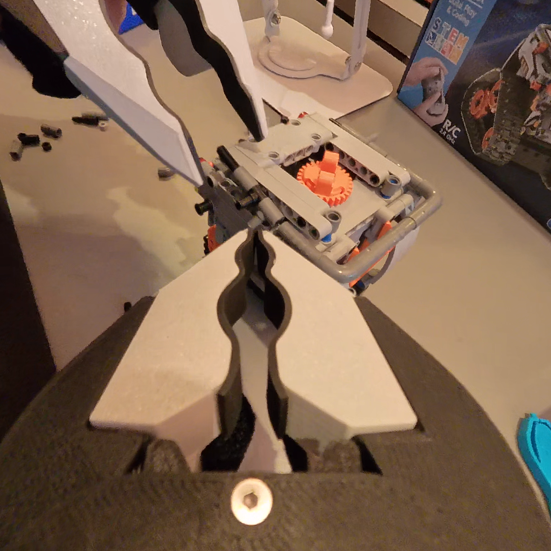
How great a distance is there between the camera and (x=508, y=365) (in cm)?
25.4

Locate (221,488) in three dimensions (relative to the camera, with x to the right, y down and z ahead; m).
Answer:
(-0.008, 0.031, 0.051)

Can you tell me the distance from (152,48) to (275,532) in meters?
0.504

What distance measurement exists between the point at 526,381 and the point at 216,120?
0.348 m

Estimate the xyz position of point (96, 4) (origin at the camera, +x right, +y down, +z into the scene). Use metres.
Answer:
(-0.064, -0.096, 0.115)

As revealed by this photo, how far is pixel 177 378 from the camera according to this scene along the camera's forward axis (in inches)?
2.80

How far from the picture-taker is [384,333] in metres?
0.085

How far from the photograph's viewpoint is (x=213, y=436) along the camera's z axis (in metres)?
0.076

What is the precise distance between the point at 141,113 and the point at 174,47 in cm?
6.9

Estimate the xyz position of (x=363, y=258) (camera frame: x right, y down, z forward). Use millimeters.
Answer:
(37, -8, 151)

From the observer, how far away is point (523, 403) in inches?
9.49

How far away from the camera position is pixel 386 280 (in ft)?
0.914

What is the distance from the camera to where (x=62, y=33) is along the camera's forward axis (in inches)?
4.36

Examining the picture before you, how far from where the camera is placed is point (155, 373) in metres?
0.072

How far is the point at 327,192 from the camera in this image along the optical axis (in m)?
0.170
